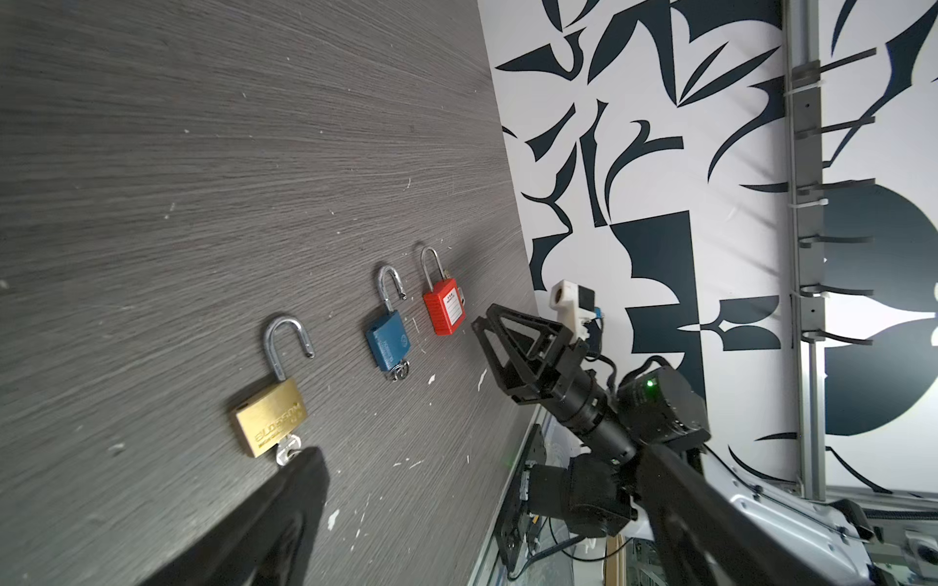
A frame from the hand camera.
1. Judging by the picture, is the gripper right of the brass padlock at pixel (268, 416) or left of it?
Right.
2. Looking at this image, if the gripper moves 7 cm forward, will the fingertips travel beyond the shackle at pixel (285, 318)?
No.
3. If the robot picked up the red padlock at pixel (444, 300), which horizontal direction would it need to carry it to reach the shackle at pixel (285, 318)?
Left.
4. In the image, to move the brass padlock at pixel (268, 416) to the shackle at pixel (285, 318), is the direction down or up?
Up.
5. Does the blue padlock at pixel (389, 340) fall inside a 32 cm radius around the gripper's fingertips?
Yes.
